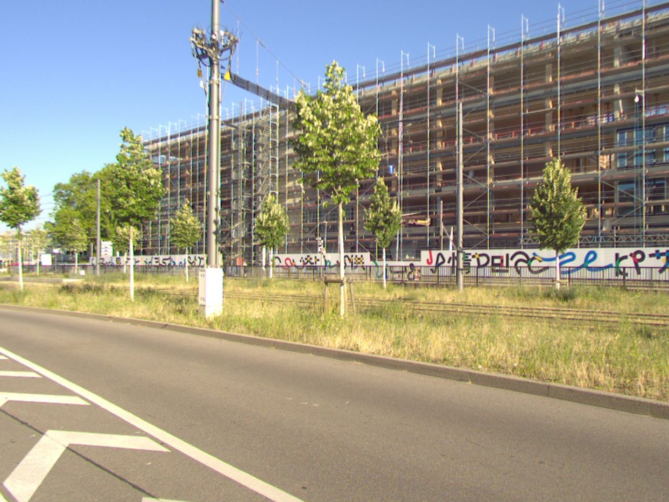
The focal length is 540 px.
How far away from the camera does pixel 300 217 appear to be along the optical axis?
6419 centimetres

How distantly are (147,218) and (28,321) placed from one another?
5.27 meters

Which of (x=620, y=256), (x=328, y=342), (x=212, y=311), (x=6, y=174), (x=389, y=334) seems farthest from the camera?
(x=620, y=256)

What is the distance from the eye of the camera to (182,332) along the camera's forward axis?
11643mm

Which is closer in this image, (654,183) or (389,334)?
(389,334)

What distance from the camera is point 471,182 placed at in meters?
51.1

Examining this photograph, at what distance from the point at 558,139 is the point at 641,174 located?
25.6 feet

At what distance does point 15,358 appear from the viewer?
29.1 feet

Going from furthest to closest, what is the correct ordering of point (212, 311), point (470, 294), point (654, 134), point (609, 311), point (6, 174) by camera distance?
1. point (654, 134)
2. point (6, 174)
3. point (470, 294)
4. point (609, 311)
5. point (212, 311)

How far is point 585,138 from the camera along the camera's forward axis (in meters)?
43.1

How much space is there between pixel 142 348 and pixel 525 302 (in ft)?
56.2

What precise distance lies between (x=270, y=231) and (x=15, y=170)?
50.3 feet

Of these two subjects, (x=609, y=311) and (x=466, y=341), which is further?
(x=609, y=311)

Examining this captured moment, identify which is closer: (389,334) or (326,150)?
(389,334)

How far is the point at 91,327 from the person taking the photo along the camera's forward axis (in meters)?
13.2

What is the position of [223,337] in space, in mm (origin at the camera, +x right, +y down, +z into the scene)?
(-2107, 1609, 10395)

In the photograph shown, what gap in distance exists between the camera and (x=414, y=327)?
10.9 meters

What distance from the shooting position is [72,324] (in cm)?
1418

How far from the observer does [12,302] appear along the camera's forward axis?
2291 centimetres

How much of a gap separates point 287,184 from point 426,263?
89.6 ft

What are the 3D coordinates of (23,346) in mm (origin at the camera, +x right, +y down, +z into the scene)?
(-5723, 1718, 10231)

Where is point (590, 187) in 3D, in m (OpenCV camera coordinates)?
(21.72, -5.23, 44.58)

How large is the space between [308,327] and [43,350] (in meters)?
4.80
